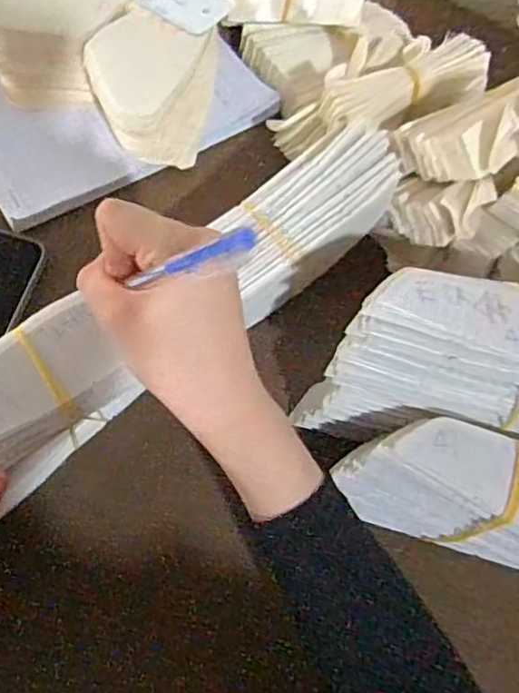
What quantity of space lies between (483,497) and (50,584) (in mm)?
272

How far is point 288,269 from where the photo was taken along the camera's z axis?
442 millimetres

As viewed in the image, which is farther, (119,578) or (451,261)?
(451,261)

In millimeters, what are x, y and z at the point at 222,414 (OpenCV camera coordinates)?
(-22, 34, 289)

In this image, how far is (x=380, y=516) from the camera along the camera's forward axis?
0.407 metres

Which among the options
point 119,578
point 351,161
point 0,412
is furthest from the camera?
point 351,161

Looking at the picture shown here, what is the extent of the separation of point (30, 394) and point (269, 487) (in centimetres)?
13.0

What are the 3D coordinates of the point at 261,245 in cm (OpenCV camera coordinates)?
(-0.7, -6.6, 44.0)

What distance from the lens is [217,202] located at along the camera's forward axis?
51.7 centimetres

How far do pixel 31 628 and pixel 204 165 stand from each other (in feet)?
1.256

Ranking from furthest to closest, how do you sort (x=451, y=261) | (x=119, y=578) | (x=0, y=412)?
(x=451, y=261) → (x=119, y=578) → (x=0, y=412)

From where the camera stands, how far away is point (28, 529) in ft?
1.269

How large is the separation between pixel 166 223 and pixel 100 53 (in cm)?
29.0

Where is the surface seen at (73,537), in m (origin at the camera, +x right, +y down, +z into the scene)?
(-0.132, 0.135, 0.397)

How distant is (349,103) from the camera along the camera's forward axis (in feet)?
1.579

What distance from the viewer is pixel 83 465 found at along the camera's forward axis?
40.6cm

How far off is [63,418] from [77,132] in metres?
0.307

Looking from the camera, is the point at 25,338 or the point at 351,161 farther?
the point at 351,161

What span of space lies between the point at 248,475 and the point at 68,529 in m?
0.175

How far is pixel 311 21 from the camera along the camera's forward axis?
0.563 metres

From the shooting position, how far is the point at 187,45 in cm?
50.7

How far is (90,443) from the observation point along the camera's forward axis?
408mm
